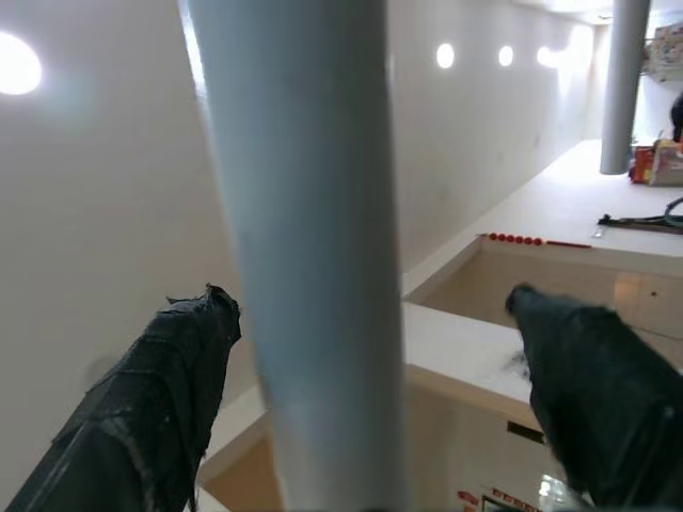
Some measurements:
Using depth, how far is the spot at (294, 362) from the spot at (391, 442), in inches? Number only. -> 1.2
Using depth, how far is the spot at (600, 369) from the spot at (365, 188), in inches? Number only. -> 1.9
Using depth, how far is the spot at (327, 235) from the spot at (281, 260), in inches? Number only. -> 0.4
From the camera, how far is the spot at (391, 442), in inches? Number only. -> 3.7
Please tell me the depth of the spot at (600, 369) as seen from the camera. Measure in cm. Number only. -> 7.0
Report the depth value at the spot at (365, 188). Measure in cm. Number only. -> 7.2
